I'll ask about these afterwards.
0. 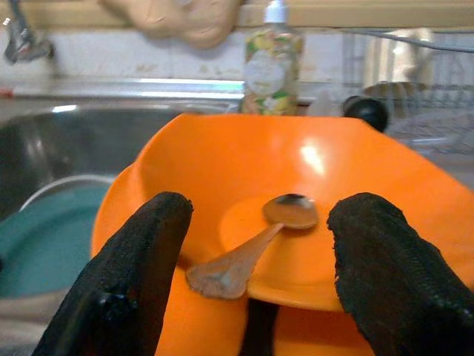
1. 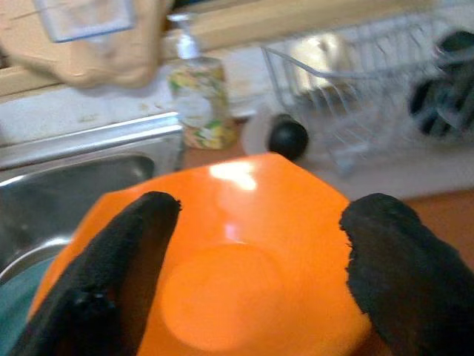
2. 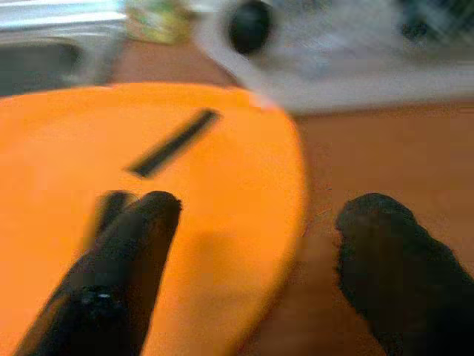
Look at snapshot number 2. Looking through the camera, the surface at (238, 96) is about 0.229 m away.
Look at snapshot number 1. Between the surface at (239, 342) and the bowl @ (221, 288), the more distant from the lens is the bowl @ (221, 288).
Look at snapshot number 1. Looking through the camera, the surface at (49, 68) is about 0.500 m away.
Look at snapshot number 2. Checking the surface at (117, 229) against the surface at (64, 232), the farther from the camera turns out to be the surface at (64, 232).
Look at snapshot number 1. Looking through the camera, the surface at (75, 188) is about 0.509 m away.
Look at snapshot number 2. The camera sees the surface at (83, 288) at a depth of 0.058 m.
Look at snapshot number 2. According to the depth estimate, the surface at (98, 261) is 0.064 m from the camera.
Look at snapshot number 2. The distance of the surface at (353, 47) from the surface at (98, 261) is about 0.275 m.
